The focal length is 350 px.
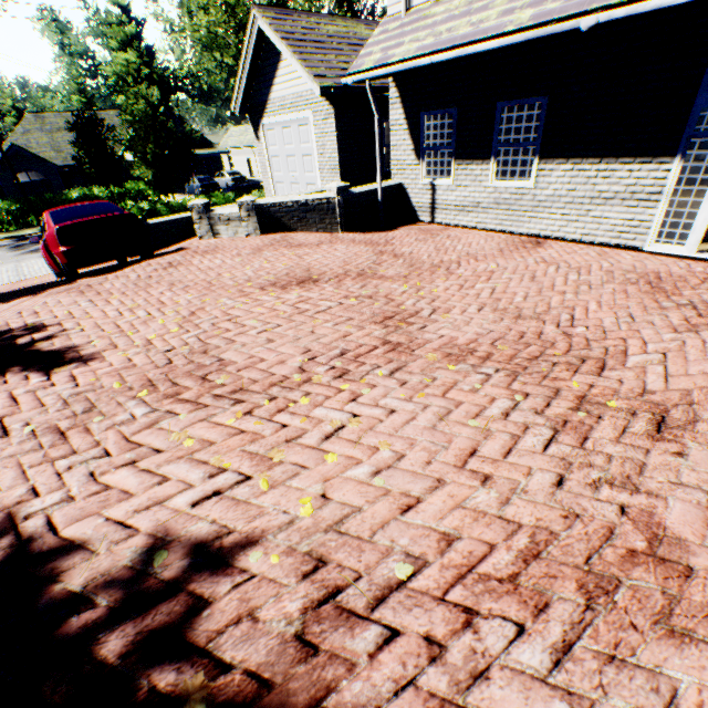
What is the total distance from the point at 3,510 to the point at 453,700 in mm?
3106

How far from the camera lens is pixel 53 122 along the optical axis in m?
33.5

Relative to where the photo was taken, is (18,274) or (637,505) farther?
(18,274)

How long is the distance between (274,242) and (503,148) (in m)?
5.65

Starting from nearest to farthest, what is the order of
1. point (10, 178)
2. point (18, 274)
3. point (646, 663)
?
point (646, 663)
point (18, 274)
point (10, 178)

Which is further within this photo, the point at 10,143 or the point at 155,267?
the point at 10,143

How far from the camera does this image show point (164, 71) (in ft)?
190

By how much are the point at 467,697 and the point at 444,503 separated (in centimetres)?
97

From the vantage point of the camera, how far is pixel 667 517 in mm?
2256

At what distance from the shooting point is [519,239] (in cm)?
800

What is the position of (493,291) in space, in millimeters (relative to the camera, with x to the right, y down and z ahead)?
(2187, -977, 5531)

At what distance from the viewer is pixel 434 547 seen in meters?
2.15

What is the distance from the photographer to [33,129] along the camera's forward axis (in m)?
32.3

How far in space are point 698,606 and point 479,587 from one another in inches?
43.3

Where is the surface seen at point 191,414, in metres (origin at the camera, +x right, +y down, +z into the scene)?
(-1.50, 0.56, 3.27)

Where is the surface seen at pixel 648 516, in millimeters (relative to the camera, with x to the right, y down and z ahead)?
(1887, 1037, 2266)

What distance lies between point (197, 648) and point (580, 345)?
4378 millimetres

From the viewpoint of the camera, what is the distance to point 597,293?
5.25 m

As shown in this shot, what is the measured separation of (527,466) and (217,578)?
2.21 m

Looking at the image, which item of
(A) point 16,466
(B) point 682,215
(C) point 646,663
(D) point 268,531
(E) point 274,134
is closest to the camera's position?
(C) point 646,663

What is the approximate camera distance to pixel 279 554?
84.5 inches

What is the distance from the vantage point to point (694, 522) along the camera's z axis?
7.28 ft

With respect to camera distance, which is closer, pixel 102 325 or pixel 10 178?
pixel 102 325
